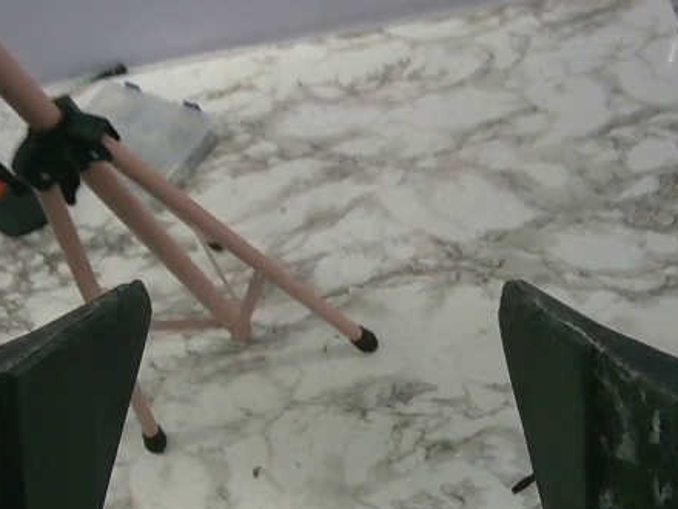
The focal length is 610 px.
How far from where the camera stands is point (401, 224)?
0.625 meters

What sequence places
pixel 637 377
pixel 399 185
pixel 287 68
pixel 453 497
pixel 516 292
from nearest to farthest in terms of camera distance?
pixel 637 377 → pixel 516 292 → pixel 453 497 → pixel 399 185 → pixel 287 68

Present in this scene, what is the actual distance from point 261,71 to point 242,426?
0.480 meters

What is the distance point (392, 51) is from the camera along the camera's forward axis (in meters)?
0.767

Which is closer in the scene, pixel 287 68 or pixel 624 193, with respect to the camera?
pixel 624 193

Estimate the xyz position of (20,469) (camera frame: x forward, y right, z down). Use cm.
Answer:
(9.5, -4.9, 3.3)

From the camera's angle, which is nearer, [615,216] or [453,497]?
[453,497]

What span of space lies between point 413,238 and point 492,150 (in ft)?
0.440

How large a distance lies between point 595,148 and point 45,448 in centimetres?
61.1

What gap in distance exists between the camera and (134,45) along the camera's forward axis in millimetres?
868

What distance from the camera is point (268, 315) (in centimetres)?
60.9

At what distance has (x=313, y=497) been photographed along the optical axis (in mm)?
509

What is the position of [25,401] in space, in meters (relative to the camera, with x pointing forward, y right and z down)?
(0.096, -0.049, 0.023)

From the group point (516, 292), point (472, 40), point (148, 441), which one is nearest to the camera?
point (516, 292)

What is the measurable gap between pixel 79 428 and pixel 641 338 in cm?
49.2

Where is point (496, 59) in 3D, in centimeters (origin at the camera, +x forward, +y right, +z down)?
(71.1, 19.0, -23.5)

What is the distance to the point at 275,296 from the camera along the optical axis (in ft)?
2.032

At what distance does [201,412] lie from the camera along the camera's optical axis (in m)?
0.574

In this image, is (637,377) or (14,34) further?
(14,34)

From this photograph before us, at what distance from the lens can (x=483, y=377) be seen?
0.522 m

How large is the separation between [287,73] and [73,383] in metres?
0.736

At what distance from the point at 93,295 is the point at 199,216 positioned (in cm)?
9.5

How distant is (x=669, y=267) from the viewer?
52.6cm
